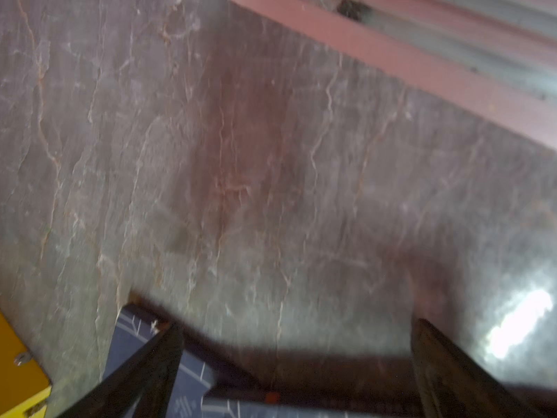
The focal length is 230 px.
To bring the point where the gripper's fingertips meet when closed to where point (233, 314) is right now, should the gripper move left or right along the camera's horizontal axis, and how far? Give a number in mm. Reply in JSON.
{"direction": "left", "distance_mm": 29}

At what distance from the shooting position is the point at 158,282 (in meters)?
0.152

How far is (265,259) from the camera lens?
12.0 centimetres

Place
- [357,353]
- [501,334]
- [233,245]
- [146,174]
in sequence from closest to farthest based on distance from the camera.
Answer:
[501,334]
[357,353]
[233,245]
[146,174]

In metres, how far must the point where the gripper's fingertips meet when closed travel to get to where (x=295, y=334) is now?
0.022

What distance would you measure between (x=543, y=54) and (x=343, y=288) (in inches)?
4.50

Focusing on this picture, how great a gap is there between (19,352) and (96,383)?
0.317 ft

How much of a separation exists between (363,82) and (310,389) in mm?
133

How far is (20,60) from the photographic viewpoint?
20.0 cm

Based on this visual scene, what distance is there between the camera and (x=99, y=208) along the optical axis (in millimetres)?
172

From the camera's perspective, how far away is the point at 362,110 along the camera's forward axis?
0.096 metres

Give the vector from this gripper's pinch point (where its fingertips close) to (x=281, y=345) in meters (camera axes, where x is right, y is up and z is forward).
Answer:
(-0.003, -0.015, 0.023)

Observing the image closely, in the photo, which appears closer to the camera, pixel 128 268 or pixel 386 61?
pixel 386 61

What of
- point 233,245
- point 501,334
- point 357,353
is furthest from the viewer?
point 233,245

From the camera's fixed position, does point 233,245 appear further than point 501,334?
Yes

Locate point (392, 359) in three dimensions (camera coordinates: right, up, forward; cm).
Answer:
(4.8, -5.9, 9.7)

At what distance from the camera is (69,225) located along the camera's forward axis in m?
0.188

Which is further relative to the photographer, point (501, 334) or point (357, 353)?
point (357, 353)

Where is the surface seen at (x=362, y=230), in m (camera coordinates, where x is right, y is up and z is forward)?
(0.037, -0.008, 0.099)

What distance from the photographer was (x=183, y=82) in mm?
134

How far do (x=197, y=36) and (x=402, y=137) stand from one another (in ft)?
0.384

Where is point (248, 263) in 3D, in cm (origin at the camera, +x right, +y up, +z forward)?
(-1.5, -2.6, 12.4)

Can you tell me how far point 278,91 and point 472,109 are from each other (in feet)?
0.259

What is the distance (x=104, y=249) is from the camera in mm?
172

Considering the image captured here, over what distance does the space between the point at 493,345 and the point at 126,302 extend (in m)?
0.200

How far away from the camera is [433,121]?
8.6cm

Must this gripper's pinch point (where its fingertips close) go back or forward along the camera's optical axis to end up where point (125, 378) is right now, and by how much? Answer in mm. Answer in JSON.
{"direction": "back", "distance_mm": 24}
